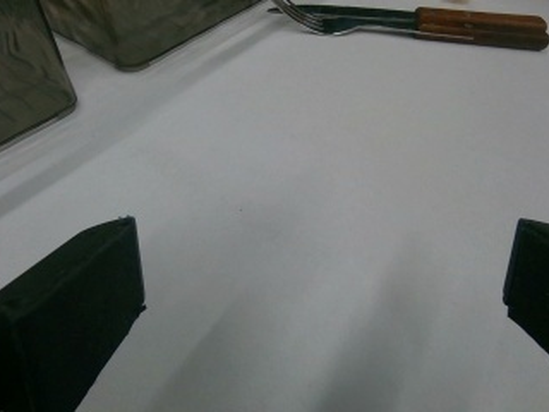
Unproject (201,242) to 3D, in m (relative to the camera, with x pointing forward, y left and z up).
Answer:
(0.143, 0.028, -0.014)

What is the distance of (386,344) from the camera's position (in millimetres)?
125

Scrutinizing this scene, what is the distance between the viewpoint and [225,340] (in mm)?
122

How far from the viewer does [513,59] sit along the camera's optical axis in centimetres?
25.2

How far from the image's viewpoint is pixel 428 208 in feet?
0.534

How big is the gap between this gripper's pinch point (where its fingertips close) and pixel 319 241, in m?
0.036

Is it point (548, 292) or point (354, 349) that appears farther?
point (354, 349)

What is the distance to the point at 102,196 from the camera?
6.02 inches

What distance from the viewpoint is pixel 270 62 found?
22.1cm

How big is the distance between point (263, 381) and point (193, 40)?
0.196 meters

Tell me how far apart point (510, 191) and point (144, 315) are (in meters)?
0.169

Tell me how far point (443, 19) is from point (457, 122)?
0.098 meters

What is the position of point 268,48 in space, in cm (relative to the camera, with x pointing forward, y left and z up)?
(23.0, 0.4, 9.7)

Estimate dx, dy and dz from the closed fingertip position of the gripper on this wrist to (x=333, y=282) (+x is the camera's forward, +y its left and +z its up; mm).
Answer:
(24, -8, -21)

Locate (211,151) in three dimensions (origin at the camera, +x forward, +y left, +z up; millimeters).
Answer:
(173, 29, 25)

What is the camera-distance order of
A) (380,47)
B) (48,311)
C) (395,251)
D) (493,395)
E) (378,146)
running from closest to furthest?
(48,311)
(493,395)
(395,251)
(378,146)
(380,47)

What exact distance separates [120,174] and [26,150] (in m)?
0.044

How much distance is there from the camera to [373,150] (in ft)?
0.599

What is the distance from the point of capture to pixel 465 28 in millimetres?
250

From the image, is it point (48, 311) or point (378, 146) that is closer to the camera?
point (48, 311)

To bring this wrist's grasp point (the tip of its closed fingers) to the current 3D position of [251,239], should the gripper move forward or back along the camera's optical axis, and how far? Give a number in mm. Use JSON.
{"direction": "forward", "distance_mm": 33}

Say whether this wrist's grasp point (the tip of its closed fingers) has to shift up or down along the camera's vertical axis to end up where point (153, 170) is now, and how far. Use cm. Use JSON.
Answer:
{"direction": "up", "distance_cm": 2.3}

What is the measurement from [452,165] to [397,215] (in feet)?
0.158

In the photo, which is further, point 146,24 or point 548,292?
point 146,24

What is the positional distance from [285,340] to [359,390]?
0.028 meters

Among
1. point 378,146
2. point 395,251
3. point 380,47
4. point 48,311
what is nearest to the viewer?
point 48,311

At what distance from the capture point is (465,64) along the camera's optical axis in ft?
0.792
